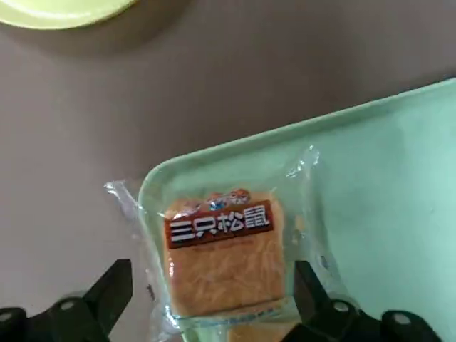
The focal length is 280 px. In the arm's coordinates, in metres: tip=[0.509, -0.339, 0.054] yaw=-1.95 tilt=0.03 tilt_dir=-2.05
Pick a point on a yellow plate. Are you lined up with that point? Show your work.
Yellow plate: pixel (40, 14)
Going straight down, the gripper lands at: (214, 260)
Gap right in the picture ≈ -0.113 m
Gap up in the picture ≈ 0.150 m
Picture right, in the arm's axes = (cos(yaw), sin(yaw)) = (cos(-1.95), sin(-1.95)) = (-0.370, -0.929)
Picture up, in the arm's axes = (-sin(yaw), cos(yaw)) = (0.929, -0.370)
Move = gap right · picture right + gap up · picture up = -0.113 · (-0.370, -0.929) + 0.150 · (0.929, -0.370) = (0.181, 0.049) m
New position = tip + move = (0.509, -0.339) + (0.181, 0.049) = (0.690, -0.290) m
Length of the move = √(0.181² + 0.049²) = 0.188 m
Lined up (within 0.02 m)? 0.188 ≥ 0.02, so no
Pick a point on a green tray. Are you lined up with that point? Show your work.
Green tray: pixel (387, 178)
Going straight down, the gripper lands at: (214, 260)
Gap right in the picture ≈ 0.127 m
Gap up in the picture ≈ 0.041 m
Picture right, in the arm's axes = (cos(yaw), sin(yaw)) = (cos(-1.95), sin(-1.95)) = (-0.370, -0.929)
Picture up, in the arm's axes = (-sin(yaw), cos(yaw)) = (0.929, -0.370)
Move = gap right · picture right + gap up · picture up = 0.127 · (-0.370, -0.929) + 0.041 · (0.929, -0.370) = (-0.009, -0.133) m
New position = tip + move = (0.509, -0.339) + (-0.009, -0.133) = (0.500, -0.472) m
Length of the move = √((-0.009)² + (-0.133)²) = 0.133 m
Lined up (within 0.02 m)? 0.133 ≥ 0.02, so no
